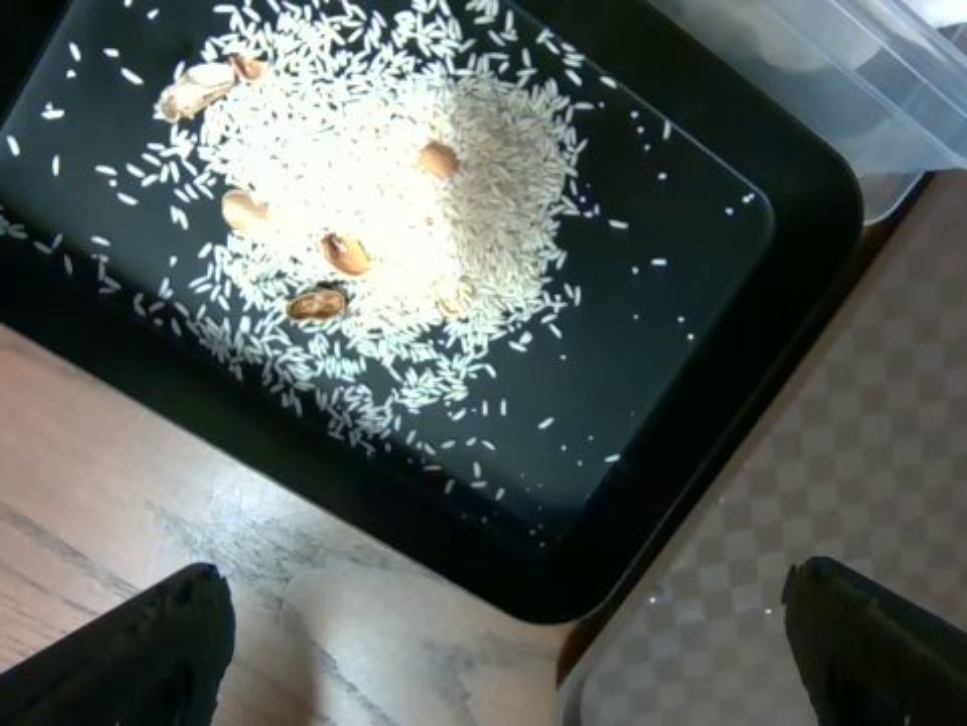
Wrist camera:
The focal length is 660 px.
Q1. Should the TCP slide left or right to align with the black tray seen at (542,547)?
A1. Right

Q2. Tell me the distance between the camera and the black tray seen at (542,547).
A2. 262 millimeters

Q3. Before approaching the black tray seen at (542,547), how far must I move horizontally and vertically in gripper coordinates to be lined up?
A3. Right: 16 millimeters; down: 108 millimeters

